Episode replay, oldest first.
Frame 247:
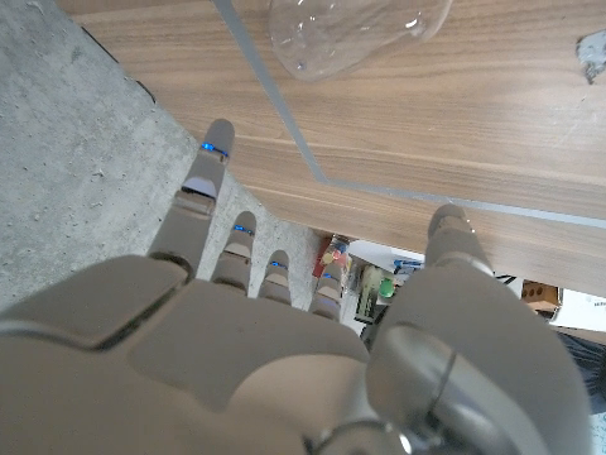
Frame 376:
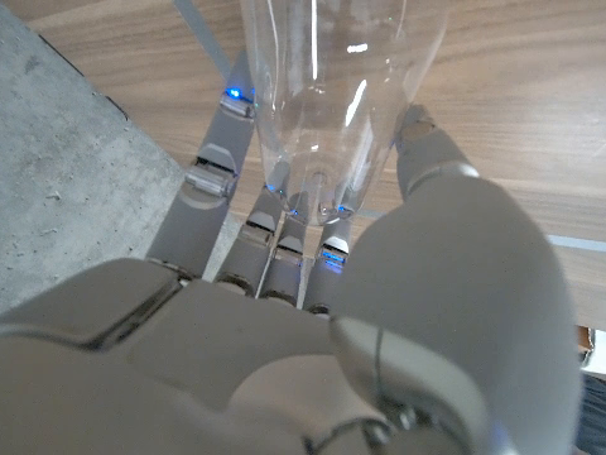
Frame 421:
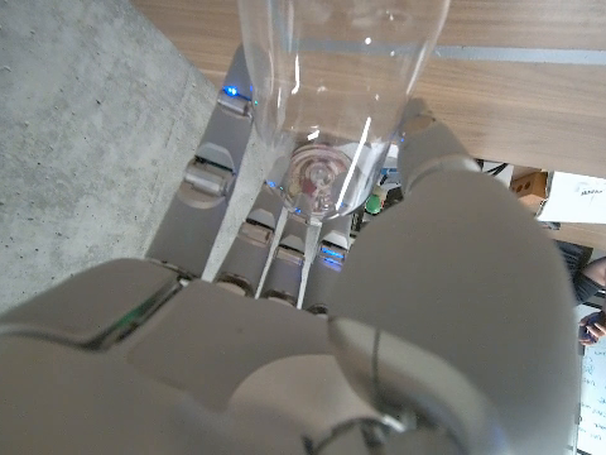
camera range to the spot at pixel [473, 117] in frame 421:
39.7 cm
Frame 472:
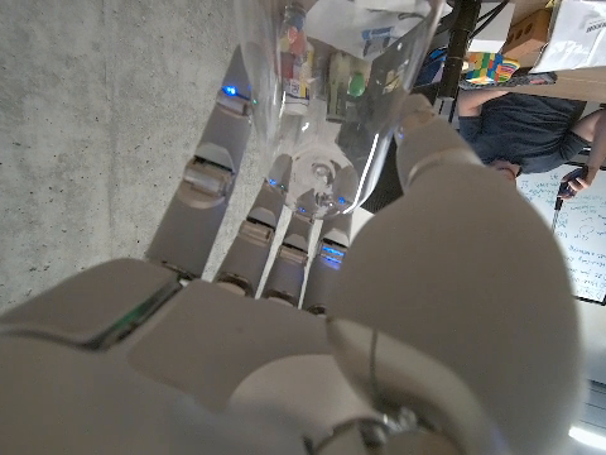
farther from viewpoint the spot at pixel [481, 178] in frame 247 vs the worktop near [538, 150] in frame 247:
the spot at pixel [481, 178] in frame 247
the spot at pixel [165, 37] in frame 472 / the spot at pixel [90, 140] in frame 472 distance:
23.6 cm
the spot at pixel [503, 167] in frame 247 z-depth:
27.7 cm
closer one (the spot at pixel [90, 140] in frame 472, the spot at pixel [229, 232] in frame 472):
the spot at pixel [90, 140] in frame 472
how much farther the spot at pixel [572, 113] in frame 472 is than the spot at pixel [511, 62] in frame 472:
50.5 cm
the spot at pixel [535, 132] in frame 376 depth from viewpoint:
18.1 cm
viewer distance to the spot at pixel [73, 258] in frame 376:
38.4 cm
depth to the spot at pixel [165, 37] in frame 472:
56.2 cm
